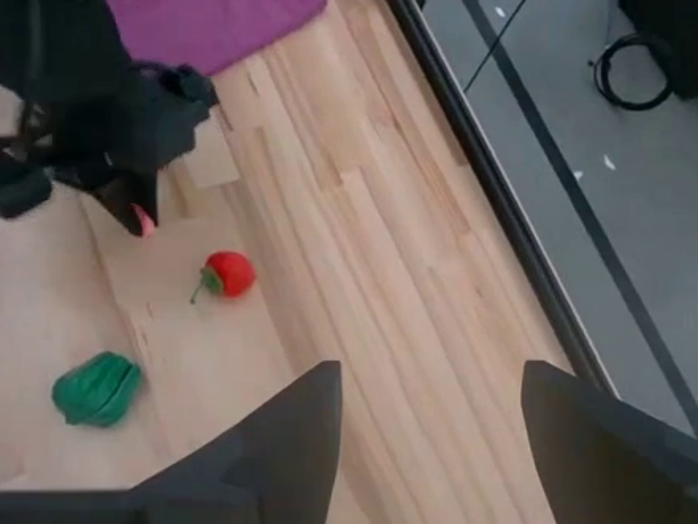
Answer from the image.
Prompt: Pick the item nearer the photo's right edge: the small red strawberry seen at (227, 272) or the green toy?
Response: the small red strawberry

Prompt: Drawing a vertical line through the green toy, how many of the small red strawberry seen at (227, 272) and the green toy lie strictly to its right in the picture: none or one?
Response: one

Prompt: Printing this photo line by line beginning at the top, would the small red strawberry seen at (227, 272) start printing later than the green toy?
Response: no

